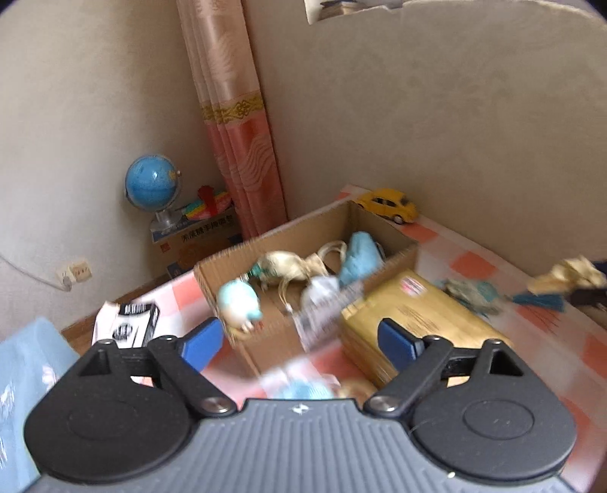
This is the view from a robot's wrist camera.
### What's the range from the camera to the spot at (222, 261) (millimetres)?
330

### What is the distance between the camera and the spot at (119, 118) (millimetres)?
826

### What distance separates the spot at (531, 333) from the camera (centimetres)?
23.2

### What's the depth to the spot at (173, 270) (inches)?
39.1

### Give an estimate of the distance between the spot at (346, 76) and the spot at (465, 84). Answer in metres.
0.247

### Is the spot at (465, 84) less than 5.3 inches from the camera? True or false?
False.

